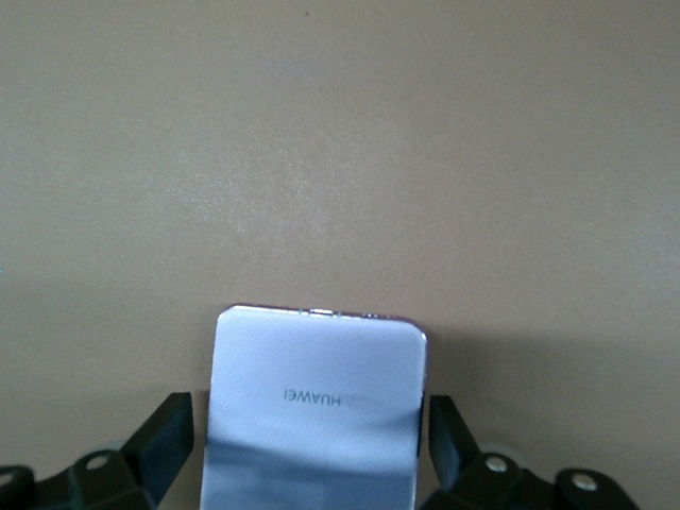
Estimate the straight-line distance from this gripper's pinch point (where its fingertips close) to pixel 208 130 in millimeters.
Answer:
119

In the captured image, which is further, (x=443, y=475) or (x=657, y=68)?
(x=657, y=68)

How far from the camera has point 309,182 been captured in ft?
0.531

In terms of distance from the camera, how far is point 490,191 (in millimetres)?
159

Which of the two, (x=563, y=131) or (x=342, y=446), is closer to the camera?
(x=342, y=446)

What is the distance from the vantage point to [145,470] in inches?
4.51

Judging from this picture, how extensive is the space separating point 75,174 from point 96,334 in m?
0.065

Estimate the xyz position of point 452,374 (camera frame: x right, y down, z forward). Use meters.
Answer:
(0.041, 0.045, 0.155)

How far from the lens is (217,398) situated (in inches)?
5.58

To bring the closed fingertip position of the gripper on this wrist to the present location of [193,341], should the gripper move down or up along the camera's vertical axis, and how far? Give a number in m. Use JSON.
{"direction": "up", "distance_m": 0.027}

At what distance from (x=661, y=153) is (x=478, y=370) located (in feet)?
0.360

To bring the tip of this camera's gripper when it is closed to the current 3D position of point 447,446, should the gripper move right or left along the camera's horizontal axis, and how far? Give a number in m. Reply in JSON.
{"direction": "right", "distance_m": 0.042}

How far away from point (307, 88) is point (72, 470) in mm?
146

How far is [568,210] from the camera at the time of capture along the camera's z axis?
157mm

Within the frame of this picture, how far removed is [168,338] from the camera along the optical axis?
0.524 feet

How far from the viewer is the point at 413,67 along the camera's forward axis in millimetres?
163

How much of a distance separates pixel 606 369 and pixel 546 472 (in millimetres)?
45

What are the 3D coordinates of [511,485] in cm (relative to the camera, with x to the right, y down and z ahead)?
(4.0, 5.5, 9.7)

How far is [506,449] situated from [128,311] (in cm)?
15.5

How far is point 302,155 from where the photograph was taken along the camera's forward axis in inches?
6.40

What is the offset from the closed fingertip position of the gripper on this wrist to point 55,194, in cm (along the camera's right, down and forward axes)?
(-10.6, -8.5, 0.2)

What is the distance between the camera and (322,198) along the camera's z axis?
0.161 meters

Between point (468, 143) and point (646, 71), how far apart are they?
75mm

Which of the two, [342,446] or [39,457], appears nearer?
[342,446]

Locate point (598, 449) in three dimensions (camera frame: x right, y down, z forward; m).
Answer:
(0.095, 0.072, 0.152)
